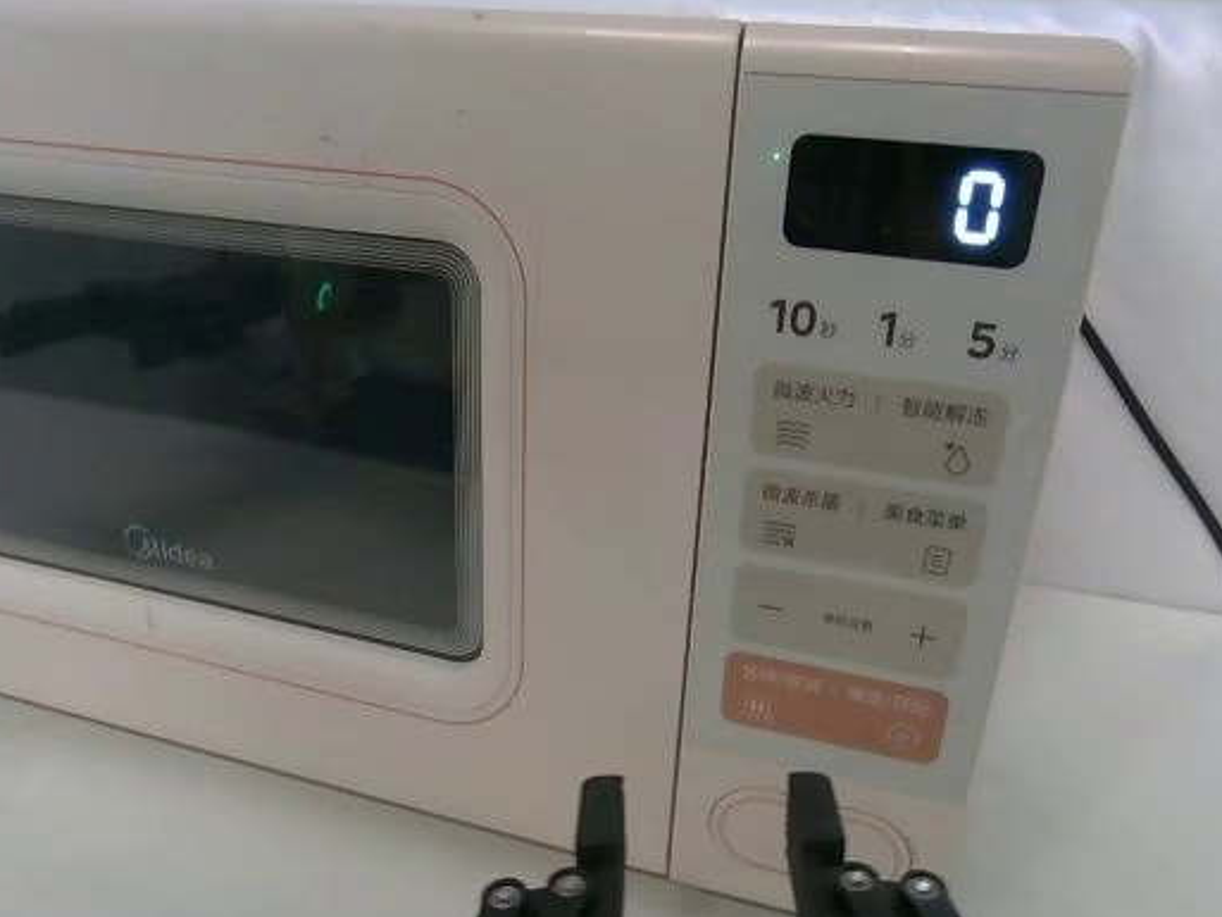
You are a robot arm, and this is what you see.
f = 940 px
(1) is the display at (882,198) over 0.01 metres wide
(1) Yes (2) No
Solution: (1) Yes
(2) Length of the display at (882,198) (longest side)?
(1) 0.027 metres (2) 0.052 metres (3) 0.100 metres
Solution: (2) 0.052 metres
(3) So how far away from us is the display at (882,198) in this picture?
(1) 0.040 metres (2) 0.069 metres (3) 0.118 metres (4) 0.201 metres
Solution: (4) 0.201 metres
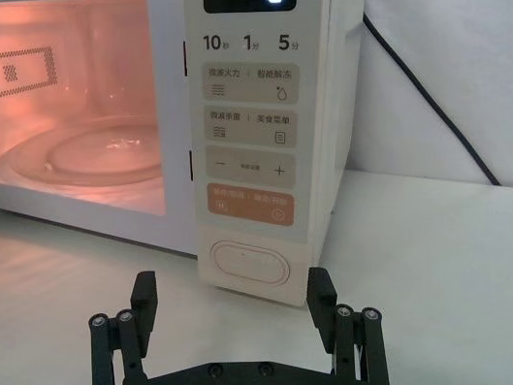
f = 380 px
(4) So how far away from us is the button at (258,264) in this picture?
(1) 0.182 metres (2) 0.263 metres
Solution: (2) 0.263 metres
